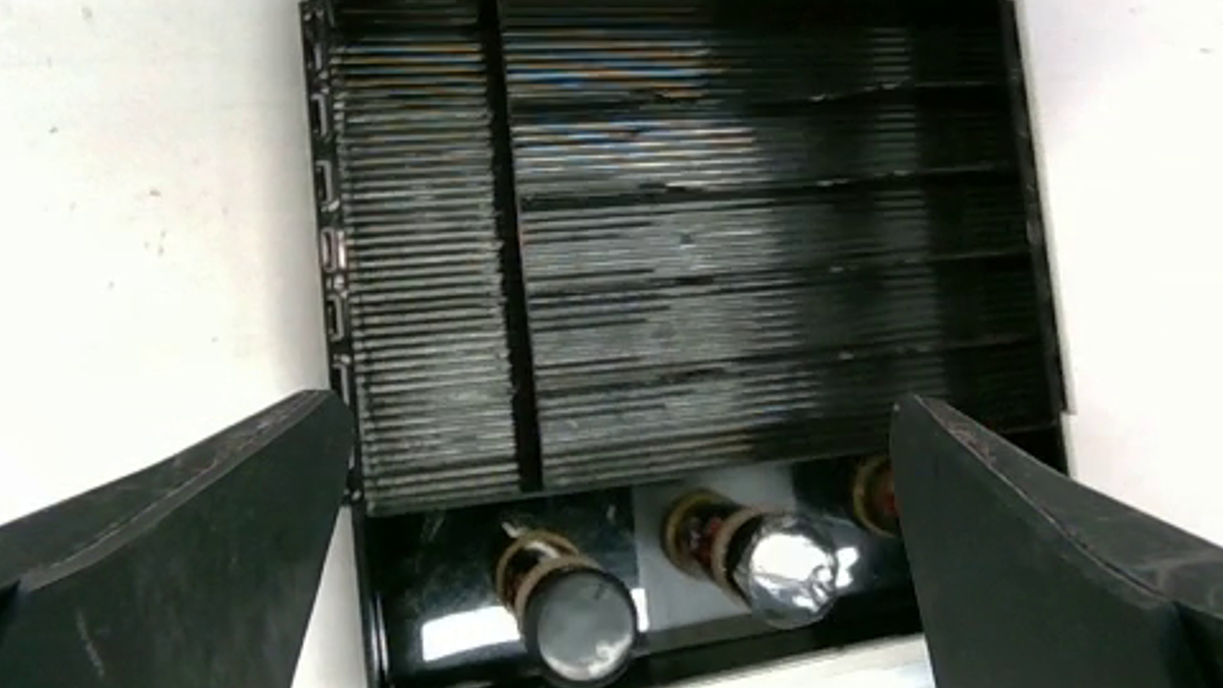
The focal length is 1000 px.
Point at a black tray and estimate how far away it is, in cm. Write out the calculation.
Pixel: (650, 240)
Endpoints: (324, 268), (1034, 179)
Size in pixels = √((1034 − 324)² + (268 − 179)²) = 716 px
Actual size ≈ 32.5 cm
Distance = focal length × actual size ÷ size in pixels = 1000 × 32.5 ÷ 716 = 45.4 cm
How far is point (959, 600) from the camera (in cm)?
11.7
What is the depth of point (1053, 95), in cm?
54.6
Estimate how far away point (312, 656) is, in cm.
42.3
